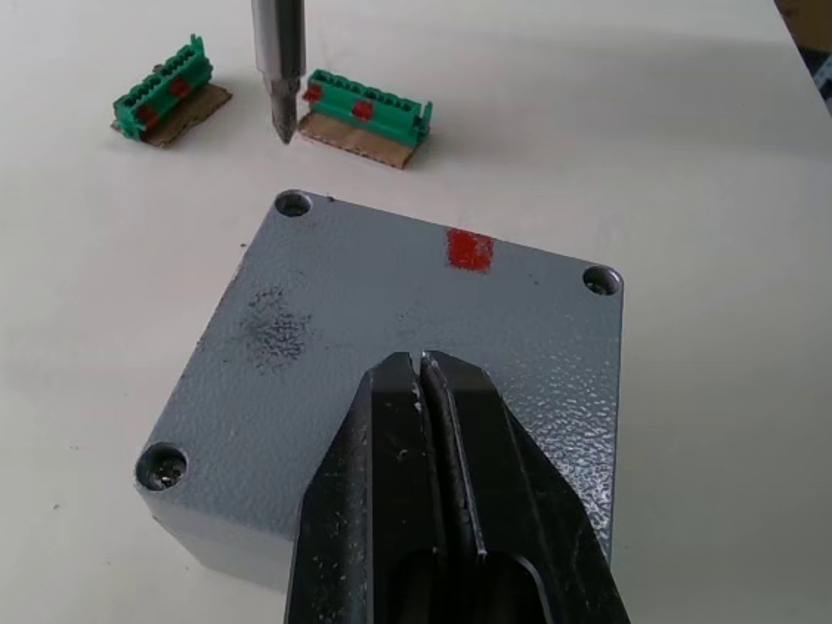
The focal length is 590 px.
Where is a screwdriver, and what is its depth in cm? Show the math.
Location: (277, 25)
Edges: (255, 59), (305, 56)
Size in pixels = sqrt((305 - 255)^2 + (59 - 56)^2) = 50 px
True size: about 1.0 cm
Distance from the camera = focal length * true size / size in pixels = 590 * 1.0 / 50 = 11.8 cm
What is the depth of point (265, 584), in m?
0.133
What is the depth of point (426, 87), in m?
0.248
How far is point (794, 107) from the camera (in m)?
0.258
